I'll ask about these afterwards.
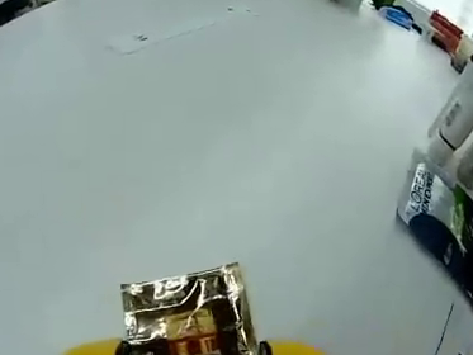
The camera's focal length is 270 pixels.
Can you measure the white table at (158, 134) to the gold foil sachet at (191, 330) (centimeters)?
13.9 centimeters
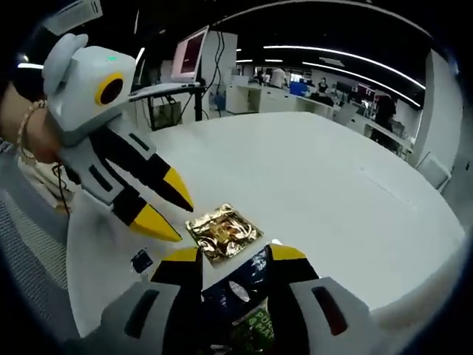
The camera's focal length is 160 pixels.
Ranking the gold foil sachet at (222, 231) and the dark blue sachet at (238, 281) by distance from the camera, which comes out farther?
the gold foil sachet
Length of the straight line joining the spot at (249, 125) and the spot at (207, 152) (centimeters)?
22.6 centimeters
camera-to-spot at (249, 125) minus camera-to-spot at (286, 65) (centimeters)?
-368.0 centimeters
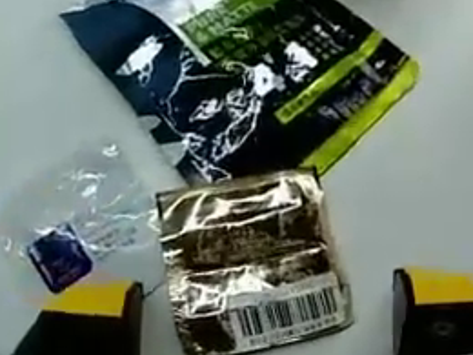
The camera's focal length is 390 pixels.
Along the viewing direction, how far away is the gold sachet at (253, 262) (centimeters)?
13.9 centimeters
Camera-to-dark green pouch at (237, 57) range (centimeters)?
16.9 centimeters
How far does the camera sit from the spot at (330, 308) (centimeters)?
13.3 centimeters
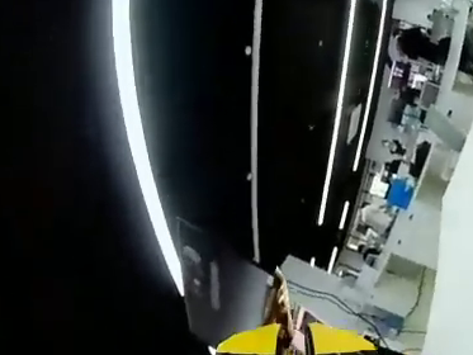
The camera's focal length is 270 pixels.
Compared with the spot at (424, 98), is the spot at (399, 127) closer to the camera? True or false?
false
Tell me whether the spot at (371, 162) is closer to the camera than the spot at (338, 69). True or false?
false
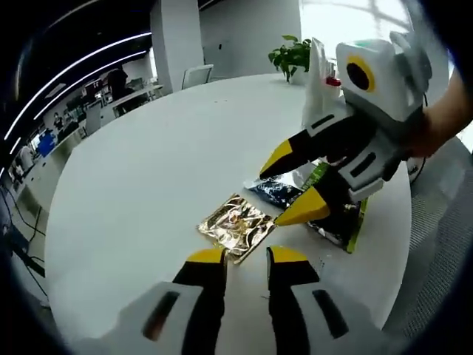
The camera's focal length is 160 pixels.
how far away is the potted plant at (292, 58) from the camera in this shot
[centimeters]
66.9 centimeters
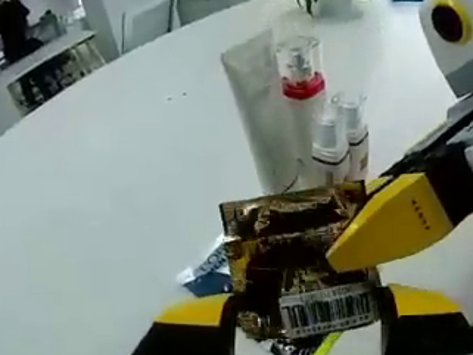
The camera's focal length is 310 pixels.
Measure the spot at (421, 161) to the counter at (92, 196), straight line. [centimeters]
45.7 centimeters
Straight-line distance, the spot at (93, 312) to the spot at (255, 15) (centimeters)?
107.8 centimeters
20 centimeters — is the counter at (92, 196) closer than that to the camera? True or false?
false
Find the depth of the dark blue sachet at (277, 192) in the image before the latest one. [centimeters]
18.8 centimeters
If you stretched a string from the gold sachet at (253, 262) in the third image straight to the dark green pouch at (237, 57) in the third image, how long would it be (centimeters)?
9.1 centimeters
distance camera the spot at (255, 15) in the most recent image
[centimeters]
104.1 centimeters
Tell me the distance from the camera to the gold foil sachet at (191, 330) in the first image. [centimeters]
11.5 centimeters
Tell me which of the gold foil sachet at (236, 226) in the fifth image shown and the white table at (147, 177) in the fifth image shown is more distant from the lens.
the white table
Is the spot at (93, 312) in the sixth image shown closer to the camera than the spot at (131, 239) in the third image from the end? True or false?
true
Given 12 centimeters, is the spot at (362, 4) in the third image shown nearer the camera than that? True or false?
false
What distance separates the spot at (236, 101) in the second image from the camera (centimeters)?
335.4 centimeters
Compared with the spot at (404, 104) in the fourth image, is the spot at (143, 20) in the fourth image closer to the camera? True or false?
true
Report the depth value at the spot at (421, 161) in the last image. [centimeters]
10.7 centimeters
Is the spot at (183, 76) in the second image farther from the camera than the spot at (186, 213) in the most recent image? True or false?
true
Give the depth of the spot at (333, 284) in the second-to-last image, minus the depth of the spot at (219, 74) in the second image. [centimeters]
-321.8 centimeters
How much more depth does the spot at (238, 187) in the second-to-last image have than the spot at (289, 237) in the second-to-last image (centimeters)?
5.7 centimeters
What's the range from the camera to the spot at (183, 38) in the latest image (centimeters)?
100.4 centimeters
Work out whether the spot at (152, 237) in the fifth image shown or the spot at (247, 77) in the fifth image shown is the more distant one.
the spot at (247, 77) in the fifth image shown
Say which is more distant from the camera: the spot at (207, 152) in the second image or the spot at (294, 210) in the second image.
the spot at (207, 152) in the second image
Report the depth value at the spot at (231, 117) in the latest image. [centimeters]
51.6 centimeters
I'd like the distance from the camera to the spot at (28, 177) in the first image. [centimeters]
15.5 centimeters
